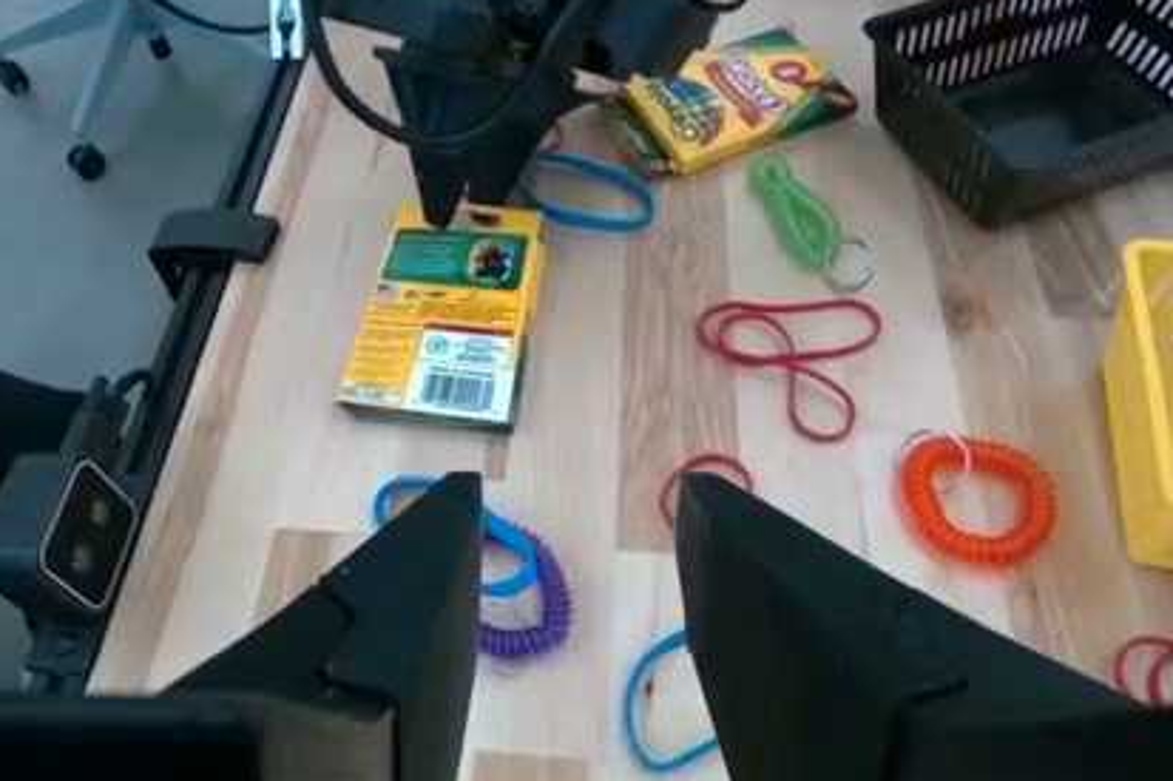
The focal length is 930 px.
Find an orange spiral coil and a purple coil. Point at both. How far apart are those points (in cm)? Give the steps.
Orange spiral coil: pixel (941, 450), depth: about 34.7 cm
Purple coil: pixel (526, 643), depth: about 32.0 cm
Difference across the image: about 17.0 cm
Depth difference = 34.7 - 32.0 = 2.7 cm
Distance = sqrt(difference across the image^2 + depth difference^2) = sqrt(17.0^2 + 2.7^2) = 17.2 cm
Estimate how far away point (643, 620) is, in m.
0.325
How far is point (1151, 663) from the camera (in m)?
0.301
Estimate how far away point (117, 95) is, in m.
1.939
